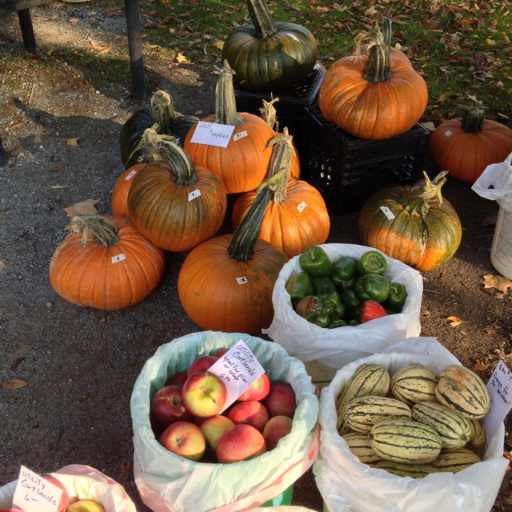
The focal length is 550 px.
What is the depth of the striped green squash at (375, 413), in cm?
188.5
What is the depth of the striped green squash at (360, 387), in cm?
200.0
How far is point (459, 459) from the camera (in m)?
1.81
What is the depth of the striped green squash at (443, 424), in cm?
184.6
